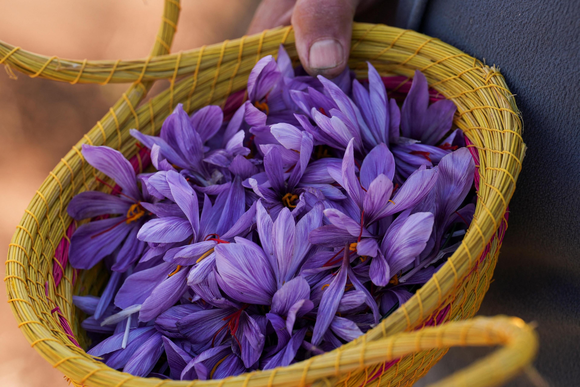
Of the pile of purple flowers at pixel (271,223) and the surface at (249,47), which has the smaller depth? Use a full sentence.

When the pile of purple flowers at pixel (271,223) and the surface at (249,47) are compared by distance to the camera, the closer is the pile of purple flowers at pixel (271,223).

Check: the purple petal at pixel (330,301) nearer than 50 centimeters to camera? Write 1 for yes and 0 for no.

1

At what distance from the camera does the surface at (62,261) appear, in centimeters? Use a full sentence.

The camera is separated from the surface at (62,261) by 29.8 centimeters.

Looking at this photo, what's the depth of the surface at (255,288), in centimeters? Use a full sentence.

Measured from the camera, the surface at (255,288) is 24.8 centimeters away.

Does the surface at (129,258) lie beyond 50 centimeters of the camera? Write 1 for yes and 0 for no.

0

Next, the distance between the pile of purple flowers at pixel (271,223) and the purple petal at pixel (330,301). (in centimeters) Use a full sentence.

Between the pile of purple flowers at pixel (271,223) and the purple petal at pixel (330,301), the distance is 4.2 centimeters.

